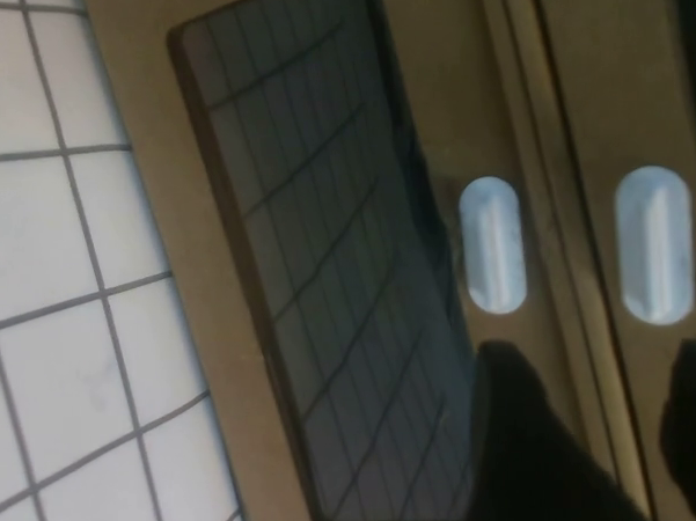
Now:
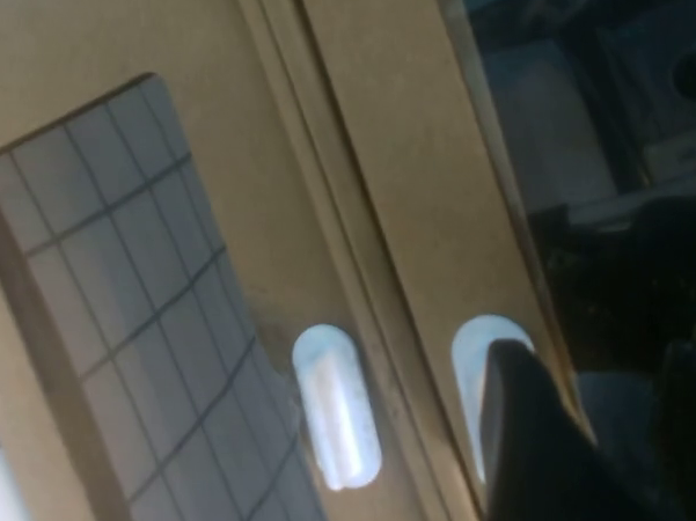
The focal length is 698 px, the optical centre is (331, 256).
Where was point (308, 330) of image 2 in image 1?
[477, 180]
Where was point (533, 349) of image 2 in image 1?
[683, 199]
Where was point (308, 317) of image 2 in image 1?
[479, 170]
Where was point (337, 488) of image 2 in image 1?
[485, 312]
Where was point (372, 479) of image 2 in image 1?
[515, 308]
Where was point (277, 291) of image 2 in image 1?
[454, 146]
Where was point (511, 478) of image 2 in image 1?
on the gripper
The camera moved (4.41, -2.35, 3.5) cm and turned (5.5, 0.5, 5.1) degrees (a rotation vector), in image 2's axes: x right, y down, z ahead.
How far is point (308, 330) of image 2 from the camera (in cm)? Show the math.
Same point in image 1: (477, 180)
Lens distortion: small
Without the rotation = (477, 180) rotated by (-5.5, -0.5, -5.1) degrees = (465, 235)
Disparity in x = 465 - 308 = 157 px
Pixels from centre = 465 - 331 = 134 px
Depth = (focal length × move right - pixels from centre × move ahead) / disparity = (698 × 4.41 - 134 × 3.5) / 157 = (3078.18 - 469) / 157 = 2609.18 / 157 = 16.6 cm
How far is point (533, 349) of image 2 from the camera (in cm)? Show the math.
Same point in image 1: (683, 199)
Lens distortion: small
Without the rotation = (683, 199) rotated by (-5.5, -0.5, -5.1) degrees = (670, 236)
Disparity in x = 670 - 533 = 137 px
Pixels from centre = 670 - 331 = 339 px
Depth = (focal length × move right - pixels from centre × move ahead) / disparity = (698 × 4.41 - 339 × 3.5) / 137 = (3078.18 - 1186.5) / 137 = 1891.68 / 137 = 13.8 cm
